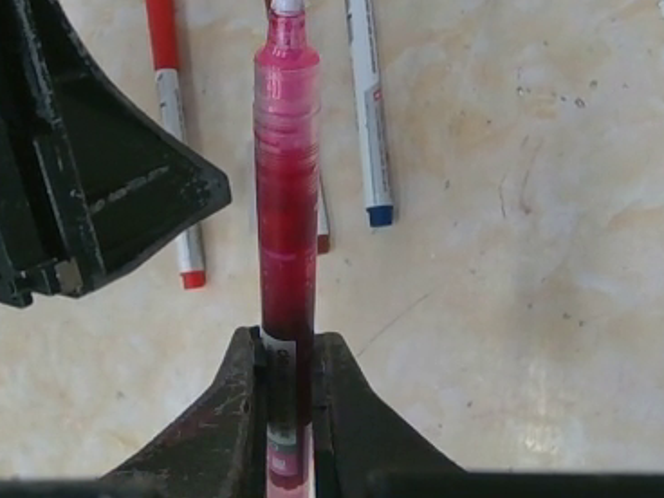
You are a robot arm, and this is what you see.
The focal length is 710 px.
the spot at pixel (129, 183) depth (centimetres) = 23.0
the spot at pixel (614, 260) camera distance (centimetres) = 24.0
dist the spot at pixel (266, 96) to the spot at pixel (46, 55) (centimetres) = 12.5
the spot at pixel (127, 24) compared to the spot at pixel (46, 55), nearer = spot at pixel (46, 55)
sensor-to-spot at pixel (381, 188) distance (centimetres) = 26.9
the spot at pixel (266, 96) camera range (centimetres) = 9.8
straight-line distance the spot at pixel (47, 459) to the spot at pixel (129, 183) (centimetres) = 20.5
